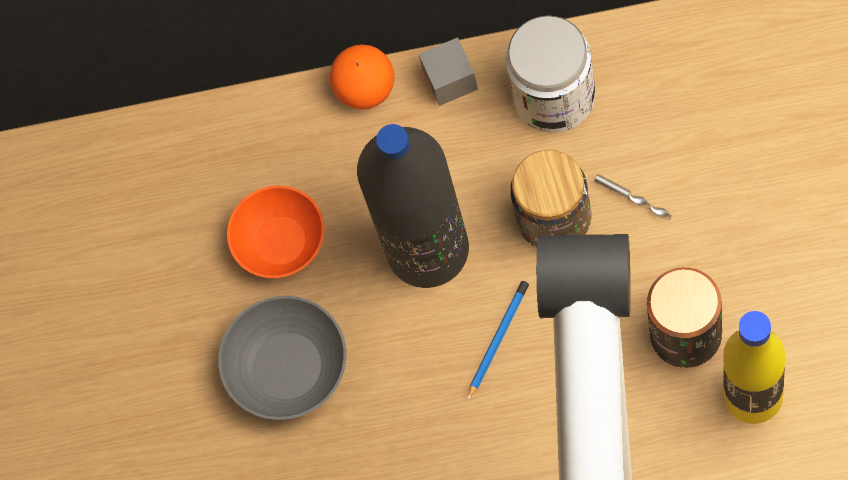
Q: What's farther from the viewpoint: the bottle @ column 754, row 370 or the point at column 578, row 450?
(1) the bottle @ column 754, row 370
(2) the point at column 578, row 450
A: 1
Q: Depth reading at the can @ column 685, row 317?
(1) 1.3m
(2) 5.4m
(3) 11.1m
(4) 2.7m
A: 4
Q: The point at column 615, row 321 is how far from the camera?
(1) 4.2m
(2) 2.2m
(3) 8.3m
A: 2
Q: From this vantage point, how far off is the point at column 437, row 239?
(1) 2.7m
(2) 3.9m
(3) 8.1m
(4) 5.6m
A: 1
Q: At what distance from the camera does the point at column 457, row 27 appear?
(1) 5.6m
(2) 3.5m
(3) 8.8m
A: 2
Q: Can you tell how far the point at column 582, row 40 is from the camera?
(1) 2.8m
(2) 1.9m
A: 1
